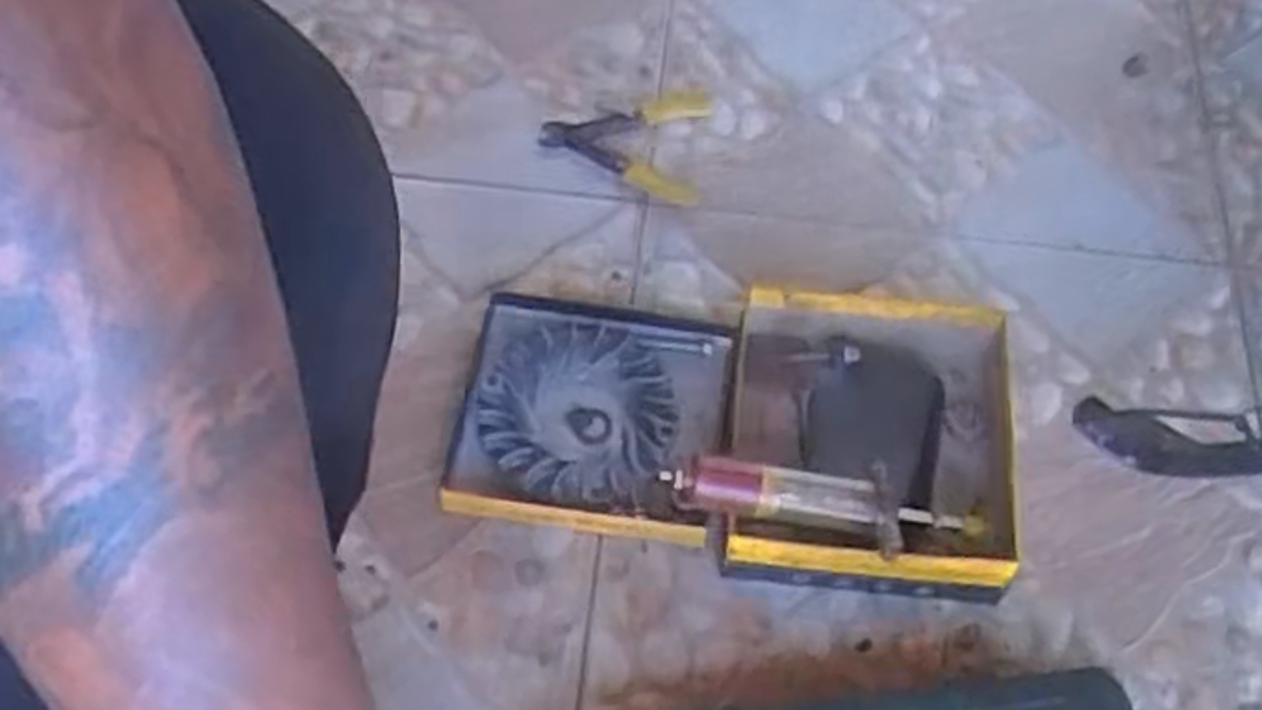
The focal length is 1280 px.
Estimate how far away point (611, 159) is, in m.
0.88
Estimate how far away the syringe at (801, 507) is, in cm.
69.0
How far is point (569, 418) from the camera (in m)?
0.75
